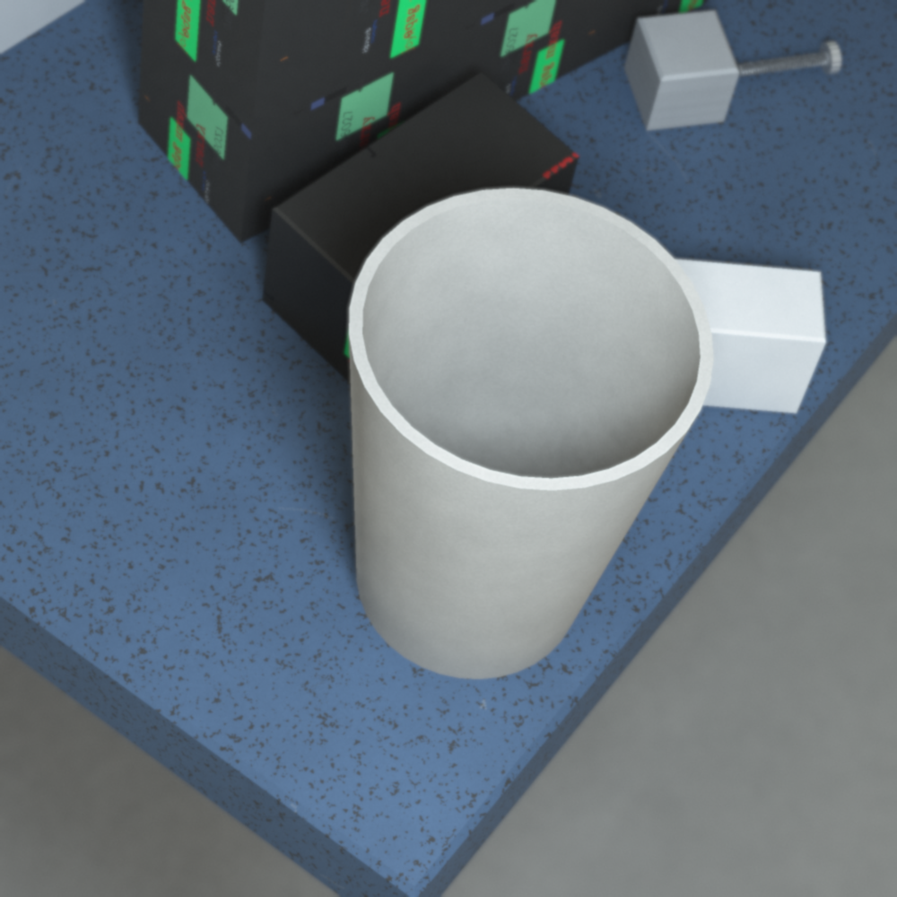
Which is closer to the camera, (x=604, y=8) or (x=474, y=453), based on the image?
(x=474, y=453)

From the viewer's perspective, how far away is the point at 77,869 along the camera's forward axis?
1392 mm

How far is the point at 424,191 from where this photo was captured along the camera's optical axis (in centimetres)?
70.9

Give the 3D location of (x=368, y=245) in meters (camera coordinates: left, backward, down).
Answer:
(0.021, -0.697, -0.052)

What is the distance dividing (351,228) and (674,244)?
109mm

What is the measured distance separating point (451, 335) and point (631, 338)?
0.045m

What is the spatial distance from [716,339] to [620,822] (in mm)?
771

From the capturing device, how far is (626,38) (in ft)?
2.621

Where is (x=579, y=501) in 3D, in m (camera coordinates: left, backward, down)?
(-0.029, -0.591, 0.012)

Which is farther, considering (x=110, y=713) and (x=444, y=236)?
(x=110, y=713)

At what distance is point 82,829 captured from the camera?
1.404 m

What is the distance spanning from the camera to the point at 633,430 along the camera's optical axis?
651 millimetres

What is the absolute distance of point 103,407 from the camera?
0.710 m

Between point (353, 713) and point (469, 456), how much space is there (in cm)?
7.4

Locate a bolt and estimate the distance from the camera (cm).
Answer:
[822, 58], 80.1 cm

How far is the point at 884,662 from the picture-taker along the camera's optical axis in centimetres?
151.9

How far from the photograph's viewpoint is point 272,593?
27.02 inches

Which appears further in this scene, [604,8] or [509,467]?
[604,8]
